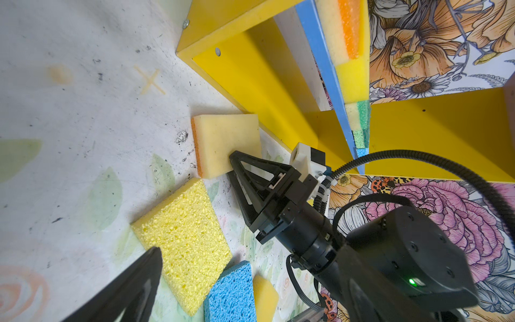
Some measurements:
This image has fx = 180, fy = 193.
- Please give the horizontal and the vertical move that line up the jaws with the yellow sponge at (265, 293). (Unit: inches) Use a full sentence.
- In the plane perpendicular to the gripper's axis, the tool must move to align with the yellow sponge at (265, 293) by 1 in to the right and 10 in down.
